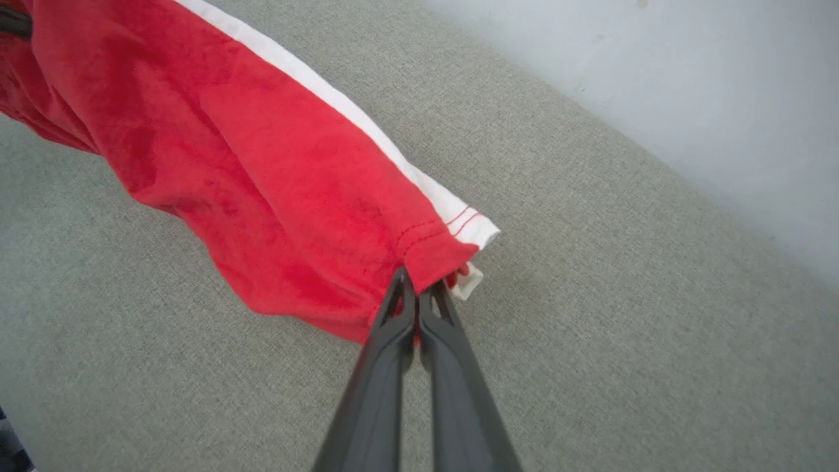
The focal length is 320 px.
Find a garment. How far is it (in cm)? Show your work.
Pixel: (149, 82)
Endpoints: (181, 218), (303, 63)
Span in the image = √((303 − 181)² + (218 − 63)²) = 197 px
True span ≈ 11.8 cm
Distance = focal length × true span / span in the image = 320 × 11.8 / 197 = 19.2 cm
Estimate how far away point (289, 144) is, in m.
0.157
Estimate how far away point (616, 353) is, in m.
0.209
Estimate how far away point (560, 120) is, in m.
0.295
